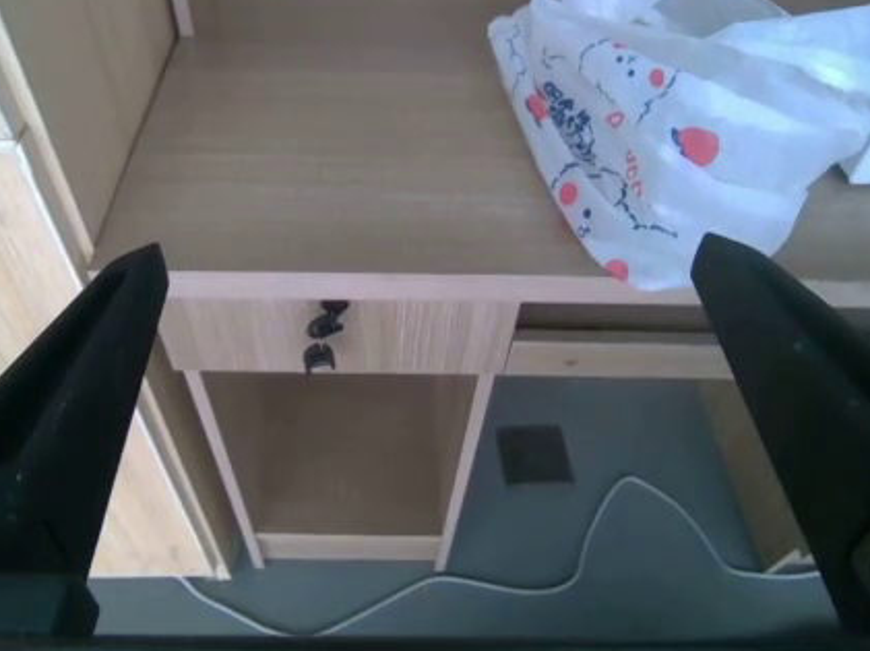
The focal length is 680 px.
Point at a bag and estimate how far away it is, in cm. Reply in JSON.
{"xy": [697, 96], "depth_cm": 39.2}
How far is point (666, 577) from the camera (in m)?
0.999
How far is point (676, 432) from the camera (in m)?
1.127
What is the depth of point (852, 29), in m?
0.351
